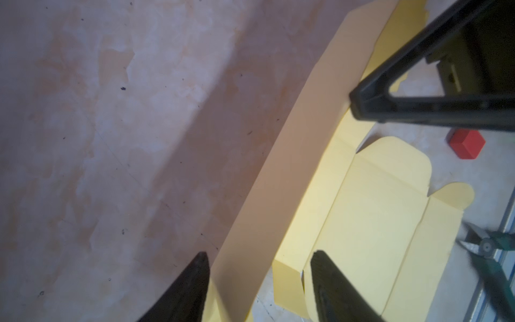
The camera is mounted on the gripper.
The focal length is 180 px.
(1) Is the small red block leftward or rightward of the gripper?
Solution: right
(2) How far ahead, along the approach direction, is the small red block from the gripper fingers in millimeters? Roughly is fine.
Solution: 155 mm
